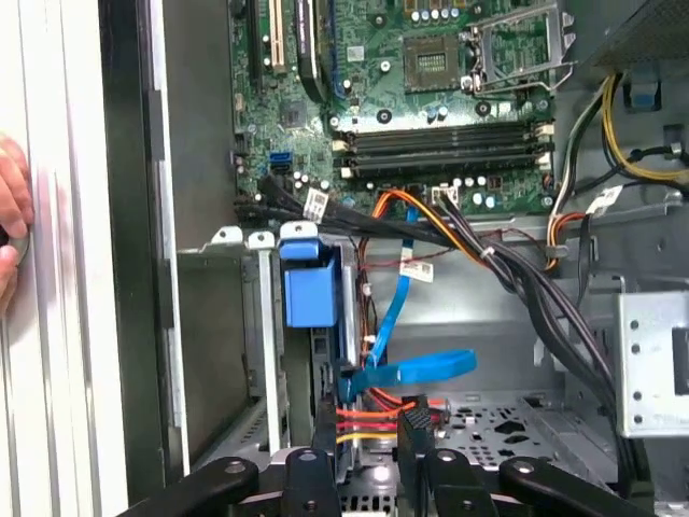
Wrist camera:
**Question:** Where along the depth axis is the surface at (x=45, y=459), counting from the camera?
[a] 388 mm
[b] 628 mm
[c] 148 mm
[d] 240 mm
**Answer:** a

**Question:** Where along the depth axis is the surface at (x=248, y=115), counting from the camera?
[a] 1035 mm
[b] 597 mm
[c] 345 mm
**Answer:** c

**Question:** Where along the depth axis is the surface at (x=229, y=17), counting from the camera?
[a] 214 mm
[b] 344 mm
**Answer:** b

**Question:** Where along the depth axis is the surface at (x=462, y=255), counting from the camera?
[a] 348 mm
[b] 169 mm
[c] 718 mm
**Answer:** a

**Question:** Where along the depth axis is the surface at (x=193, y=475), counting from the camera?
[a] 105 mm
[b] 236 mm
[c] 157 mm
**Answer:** a

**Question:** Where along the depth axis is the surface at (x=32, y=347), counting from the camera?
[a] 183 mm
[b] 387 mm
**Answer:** b

